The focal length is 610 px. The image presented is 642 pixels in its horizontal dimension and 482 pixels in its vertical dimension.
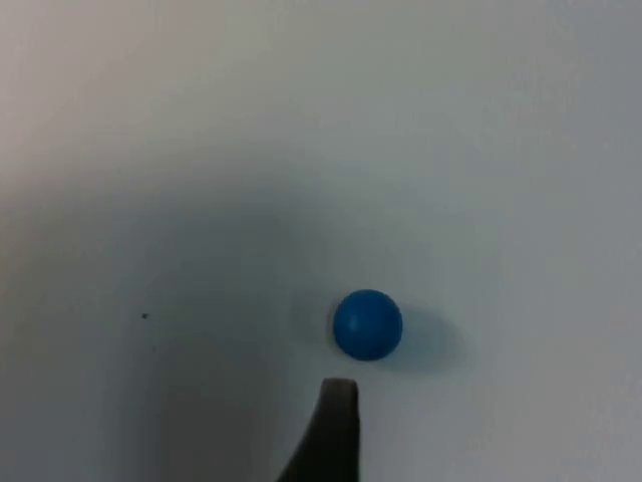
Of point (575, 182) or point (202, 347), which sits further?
point (575, 182)

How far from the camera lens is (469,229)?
42.8 centimetres

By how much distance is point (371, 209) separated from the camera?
16.85 inches

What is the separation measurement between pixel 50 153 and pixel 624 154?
412 millimetres

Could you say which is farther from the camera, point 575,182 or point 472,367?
point 575,182

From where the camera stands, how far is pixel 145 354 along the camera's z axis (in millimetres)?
385

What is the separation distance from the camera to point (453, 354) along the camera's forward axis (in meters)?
0.399

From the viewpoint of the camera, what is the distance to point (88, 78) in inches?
17.54

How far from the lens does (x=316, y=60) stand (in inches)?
18.31

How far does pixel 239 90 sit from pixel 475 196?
0.189m

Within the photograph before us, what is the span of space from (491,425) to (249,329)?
164 millimetres

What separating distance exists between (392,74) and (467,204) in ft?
0.384

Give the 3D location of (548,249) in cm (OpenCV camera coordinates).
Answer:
(15.9, -0.6, 42.7)

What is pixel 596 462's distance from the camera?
38.3 centimetres

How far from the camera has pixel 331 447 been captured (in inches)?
3.58

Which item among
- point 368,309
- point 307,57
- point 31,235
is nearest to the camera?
point 368,309

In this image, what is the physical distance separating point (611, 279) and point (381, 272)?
0.159 m

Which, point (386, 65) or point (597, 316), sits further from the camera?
point (386, 65)

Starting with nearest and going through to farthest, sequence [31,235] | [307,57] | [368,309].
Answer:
1. [368,309]
2. [31,235]
3. [307,57]

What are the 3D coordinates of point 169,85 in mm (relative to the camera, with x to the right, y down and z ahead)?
(-110, -126, 449)

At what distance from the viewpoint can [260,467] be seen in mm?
369

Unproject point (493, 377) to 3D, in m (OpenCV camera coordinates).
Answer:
(0.112, 0.076, 0.396)

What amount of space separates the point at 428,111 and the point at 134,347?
267 mm
